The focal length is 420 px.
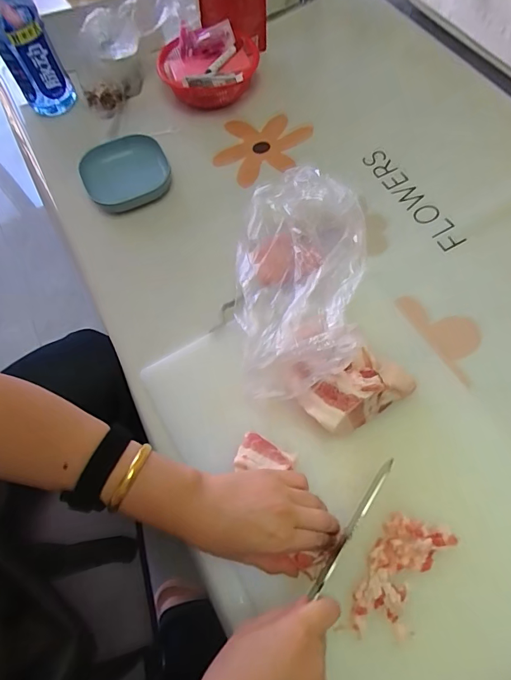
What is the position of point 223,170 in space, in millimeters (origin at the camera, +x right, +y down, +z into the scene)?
(-53, -285, 698)

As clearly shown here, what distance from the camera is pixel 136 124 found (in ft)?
2.508

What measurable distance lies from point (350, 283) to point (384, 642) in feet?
1.099

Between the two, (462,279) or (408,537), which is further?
(462,279)

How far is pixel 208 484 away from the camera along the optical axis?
37.6 centimetres

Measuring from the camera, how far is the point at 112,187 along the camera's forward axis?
2.106 feet

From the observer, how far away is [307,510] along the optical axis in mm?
381

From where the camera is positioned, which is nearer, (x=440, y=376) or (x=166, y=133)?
(x=440, y=376)

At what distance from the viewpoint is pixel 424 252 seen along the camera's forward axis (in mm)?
589

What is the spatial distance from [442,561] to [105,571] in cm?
37.3

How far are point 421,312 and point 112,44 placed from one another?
62.7 cm

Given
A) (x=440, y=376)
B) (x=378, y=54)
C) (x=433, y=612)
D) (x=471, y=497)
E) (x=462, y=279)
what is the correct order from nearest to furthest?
(x=433, y=612) → (x=471, y=497) → (x=440, y=376) → (x=462, y=279) → (x=378, y=54)

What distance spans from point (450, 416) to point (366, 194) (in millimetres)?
378

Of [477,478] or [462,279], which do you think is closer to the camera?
[477,478]

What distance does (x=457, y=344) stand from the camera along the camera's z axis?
51.9 cm

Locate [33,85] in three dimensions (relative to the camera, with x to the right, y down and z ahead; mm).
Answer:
(-384, -440, 718)

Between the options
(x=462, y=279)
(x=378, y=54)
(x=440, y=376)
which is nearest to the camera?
(x=440, y=376)

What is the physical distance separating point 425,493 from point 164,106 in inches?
30.45

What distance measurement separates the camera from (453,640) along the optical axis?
14.61 inches

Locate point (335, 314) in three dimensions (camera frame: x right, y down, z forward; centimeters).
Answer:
(7.7, -2.4, 39.9)

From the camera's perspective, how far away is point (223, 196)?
67.8cm

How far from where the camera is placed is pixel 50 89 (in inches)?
28.71

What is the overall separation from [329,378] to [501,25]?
1.298 meters
